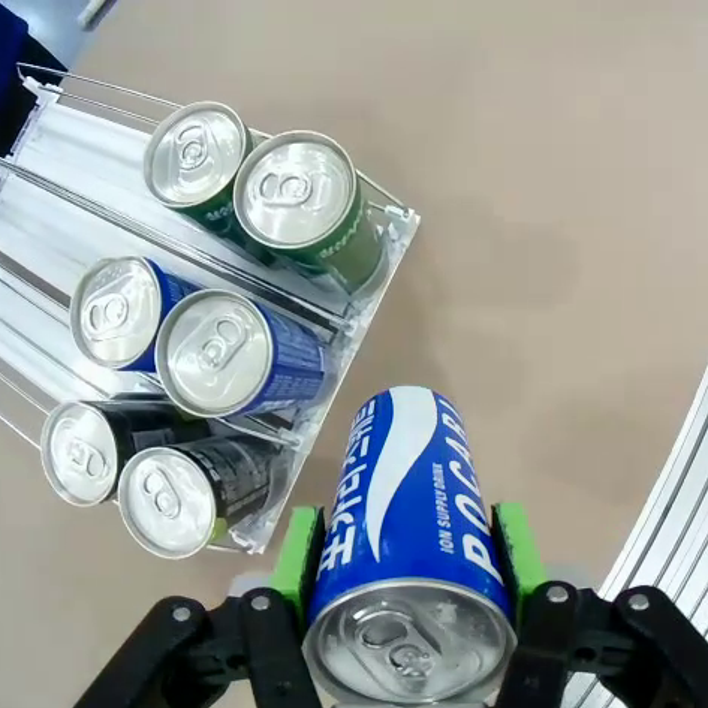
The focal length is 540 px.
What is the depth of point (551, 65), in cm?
35.1
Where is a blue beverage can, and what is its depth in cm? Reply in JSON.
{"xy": [410, 609], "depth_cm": 10.3}
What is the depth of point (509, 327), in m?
0.345
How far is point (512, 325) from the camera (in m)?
0.344
